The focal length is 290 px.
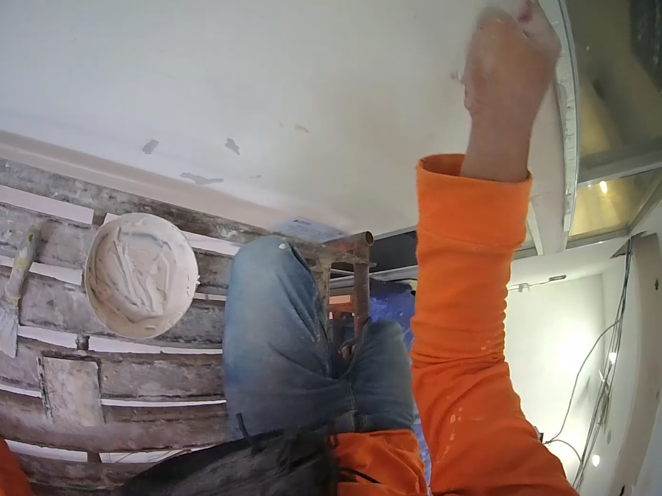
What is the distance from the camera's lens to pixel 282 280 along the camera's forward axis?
420 millimetres

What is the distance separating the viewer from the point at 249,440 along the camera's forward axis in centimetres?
34.1

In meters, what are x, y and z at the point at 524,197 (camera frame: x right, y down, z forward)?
(0.137, -0.036, 0.173)

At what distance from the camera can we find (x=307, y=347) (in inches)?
16.42

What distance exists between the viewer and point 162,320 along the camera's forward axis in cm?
38.4

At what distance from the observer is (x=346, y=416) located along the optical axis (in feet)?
1.370

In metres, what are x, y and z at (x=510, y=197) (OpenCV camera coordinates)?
(0.126, -0.036, 0.175)

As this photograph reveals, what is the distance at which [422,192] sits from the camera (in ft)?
0.725

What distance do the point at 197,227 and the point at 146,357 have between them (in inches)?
9.61

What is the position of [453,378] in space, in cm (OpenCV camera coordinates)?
(11.2, 12.0, 23.3)

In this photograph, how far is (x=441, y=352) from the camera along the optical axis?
0.250 meters

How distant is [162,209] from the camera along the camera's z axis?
426 millimetres

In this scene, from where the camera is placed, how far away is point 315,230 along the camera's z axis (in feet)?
3.013
